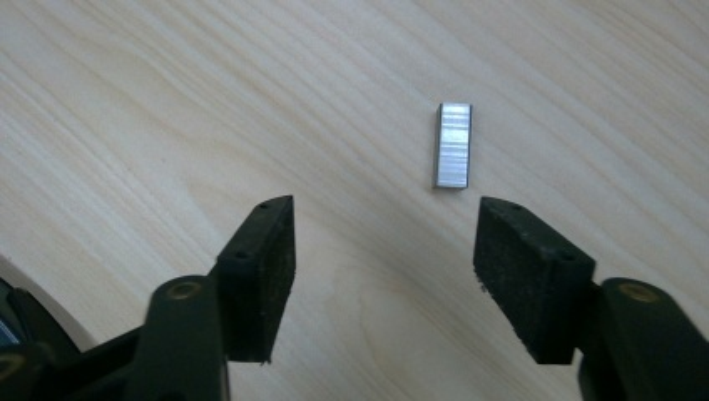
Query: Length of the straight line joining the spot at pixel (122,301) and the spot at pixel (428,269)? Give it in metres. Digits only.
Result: 0.134
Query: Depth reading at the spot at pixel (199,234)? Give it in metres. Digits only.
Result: 0.160
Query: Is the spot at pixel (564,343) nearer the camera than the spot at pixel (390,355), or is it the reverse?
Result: spot at pixel (564,343)
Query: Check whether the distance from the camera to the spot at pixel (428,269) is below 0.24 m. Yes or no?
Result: Yes
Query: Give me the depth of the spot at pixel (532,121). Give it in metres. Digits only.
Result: 0.155
